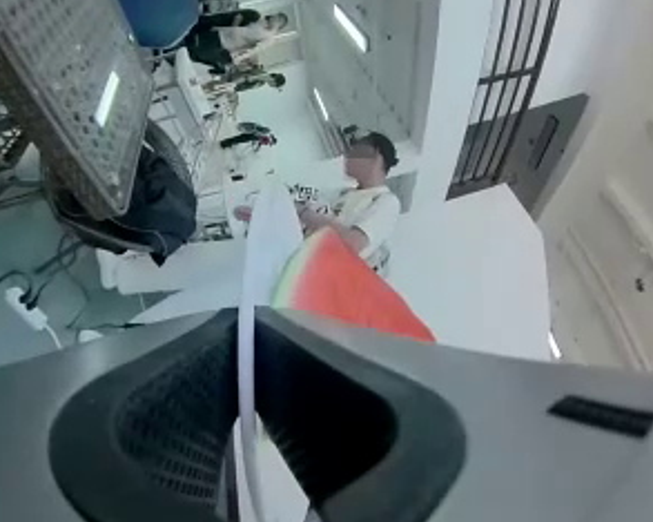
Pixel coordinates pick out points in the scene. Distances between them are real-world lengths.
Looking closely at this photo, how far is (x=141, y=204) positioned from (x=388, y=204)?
99.3 cm

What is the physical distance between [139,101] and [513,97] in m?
3.623

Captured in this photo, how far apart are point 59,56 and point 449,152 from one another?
3.462 m

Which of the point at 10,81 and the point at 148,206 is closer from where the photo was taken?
the point at 10,81

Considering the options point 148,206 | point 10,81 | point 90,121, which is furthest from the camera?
point 148,206

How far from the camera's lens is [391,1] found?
2.759m

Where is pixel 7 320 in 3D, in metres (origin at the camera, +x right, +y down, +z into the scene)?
(-1.086, 0.305, 0.912)

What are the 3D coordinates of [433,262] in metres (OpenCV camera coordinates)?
(1.082, 0.036, 3.598)

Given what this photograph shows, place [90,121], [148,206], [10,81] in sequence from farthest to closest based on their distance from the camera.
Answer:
1. [148,206]
2. [90,121]
3. [10,81]

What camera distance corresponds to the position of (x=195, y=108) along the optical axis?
7.269 ft

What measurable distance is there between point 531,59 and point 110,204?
370.4cm

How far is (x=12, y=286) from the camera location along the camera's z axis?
37.30 inches

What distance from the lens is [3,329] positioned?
886mm

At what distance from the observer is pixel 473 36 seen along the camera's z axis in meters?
2.185

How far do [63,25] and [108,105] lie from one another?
228 mm

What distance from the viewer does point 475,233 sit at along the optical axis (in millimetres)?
3755

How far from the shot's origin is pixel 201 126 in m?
2.364

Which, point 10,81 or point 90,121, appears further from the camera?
point 90,121

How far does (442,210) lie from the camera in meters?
3.854

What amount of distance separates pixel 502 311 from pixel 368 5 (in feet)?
11.649

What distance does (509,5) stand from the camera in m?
2.246

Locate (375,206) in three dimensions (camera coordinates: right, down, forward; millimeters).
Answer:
(206, -219, 1430)
